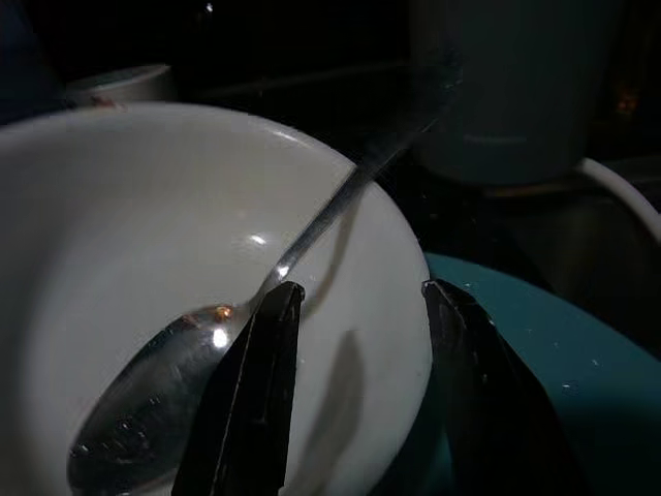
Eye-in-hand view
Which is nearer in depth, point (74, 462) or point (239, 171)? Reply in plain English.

Of point (74, 462) and point (239, 171), nearest the camera position is point (74, 462).

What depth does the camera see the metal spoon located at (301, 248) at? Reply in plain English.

In camera coordinates, the metal spoon located at (301, 248) has a depth of 15.1 centimeters.

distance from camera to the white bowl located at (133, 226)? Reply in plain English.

The picture puts the white bowl located at (133, 226) at a depth of 16.1 centimeters.

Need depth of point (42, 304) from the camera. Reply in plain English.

The camera's distance to point (42, 304) comes out to 14.3 centimeters.

